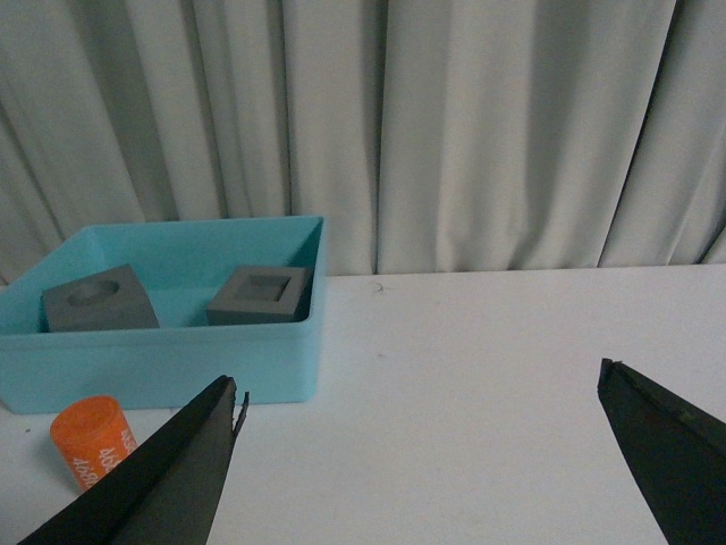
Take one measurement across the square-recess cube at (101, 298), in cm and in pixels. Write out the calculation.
True size: about 10.8 cm
Edge pixels: (43, 302), (148, 295)
Apparent size = sqrt((148 - 43)^2 + (302 - 295)^2) = 105 px
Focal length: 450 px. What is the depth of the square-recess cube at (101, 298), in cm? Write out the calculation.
Depth = focal length * true size / apparent size = 450 * 10.8 / 105 = 46.3 cm
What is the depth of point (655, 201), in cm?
57.4
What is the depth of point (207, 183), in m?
0.57
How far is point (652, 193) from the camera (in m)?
0.57
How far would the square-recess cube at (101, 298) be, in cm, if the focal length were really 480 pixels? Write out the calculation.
Depth = focal length * true size / apparent size = 480 * 10.8 / 105 = 49.4 cm
